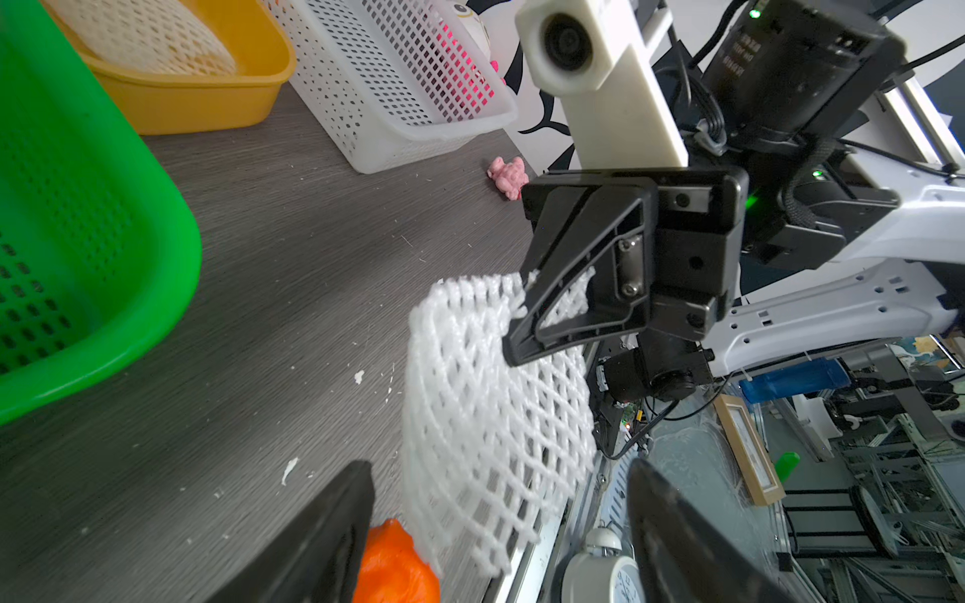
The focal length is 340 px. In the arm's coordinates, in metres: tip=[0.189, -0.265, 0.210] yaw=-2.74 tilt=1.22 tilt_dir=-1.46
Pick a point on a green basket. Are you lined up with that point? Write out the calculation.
Green basket: pixel (98, 227)
Where the gripper would land if lowered vertically: (307, 529)
Gap right in the image ≈ -0.154 m
Gap up in the image ≈ 0.114 m
Image right, in the arm's axes = (cos(yaw), sin(yaw)) = (cos(-2.74), sin(-2.74)) = (-0.920, -0.391)
Image up, in the arm's axes = (-sin(yaw), cos(yaw)) = (0.391, -0.920)
Move = gap right × image right + gap up × image up = -0.154 × (-0.920, -0.391) + 0.114 × (0.391, -0.920) = (0.186, -0.045) m
New position = tip + move = (0.189, -0.265) + (0.186, -0.045) = (0.375, -0.310) m
Distance to move = √(0.186² + (-0.045)²) = 0.191 m
Lined up (within 0.02 m)? 0.191 ≥ 0.02, so no
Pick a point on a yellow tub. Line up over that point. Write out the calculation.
Yellow tub: pixel (166, 103)
Where the gripper would land if lowered vertically: (307, 529)
Gap right in the image ≈ -0.177 m
Gap up in the image ≈ 0.224 m
Image right, in the arm's axes = (cos(yaw), sin(yaw)) = (cos(-2.74), sin(-2.74)) = (-0.920, -0.391)
Image up, in the arm's axes = (-sin(yaw), cos(yaw)) = (0.391, -0.920)
Move = gap right × image right + gap up × image up = -0.177 × (-0.920, -0.391) + 0.224 × (0.391, -0.920) = (0.250, -0.137) m
New position = tip + move = (0.189, -0.265) + (0.250, -0.137) = (0.439, -0.402) m
Distance to move = √(0.250² + (-0.137)²) = 0.285 m
Lined up already (within 0.02 m)? 0.285 ≥ 0.02, so no
